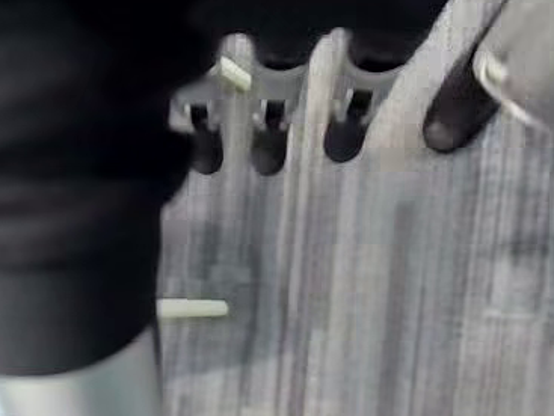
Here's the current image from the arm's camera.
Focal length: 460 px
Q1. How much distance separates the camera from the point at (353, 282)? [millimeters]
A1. approximately 617 mm

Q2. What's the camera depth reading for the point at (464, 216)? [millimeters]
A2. approximately 576 mm

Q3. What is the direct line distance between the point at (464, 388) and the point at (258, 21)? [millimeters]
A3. approximately 586 mm

